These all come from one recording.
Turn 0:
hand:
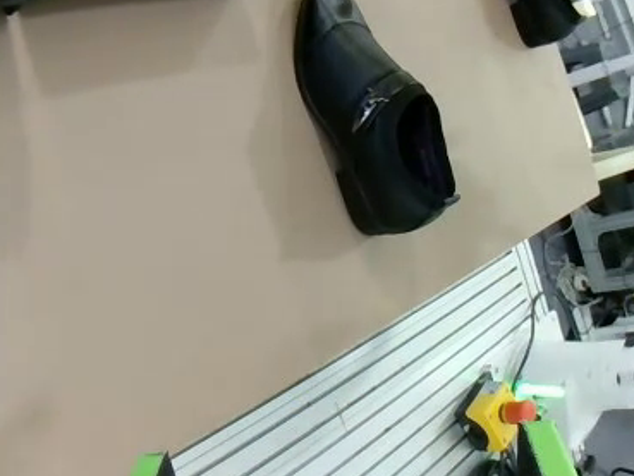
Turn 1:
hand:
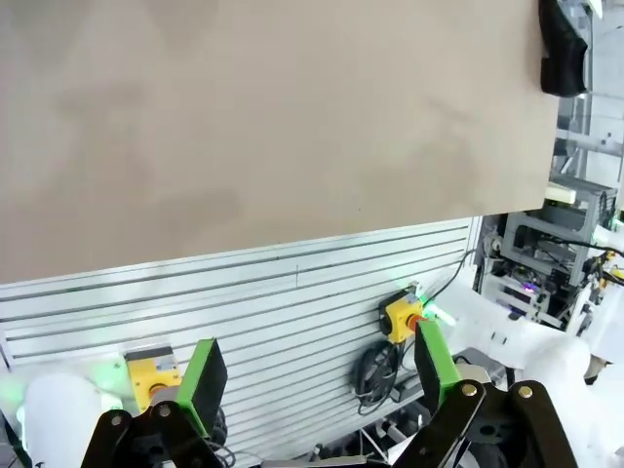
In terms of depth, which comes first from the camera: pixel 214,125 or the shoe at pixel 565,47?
pixel 214,125
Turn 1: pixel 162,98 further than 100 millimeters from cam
yes
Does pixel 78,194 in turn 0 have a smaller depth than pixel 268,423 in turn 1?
yes
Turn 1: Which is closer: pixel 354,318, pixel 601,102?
pixel 354,318
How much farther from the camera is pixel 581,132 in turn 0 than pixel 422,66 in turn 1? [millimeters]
600
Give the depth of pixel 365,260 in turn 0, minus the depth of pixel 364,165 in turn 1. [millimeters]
210
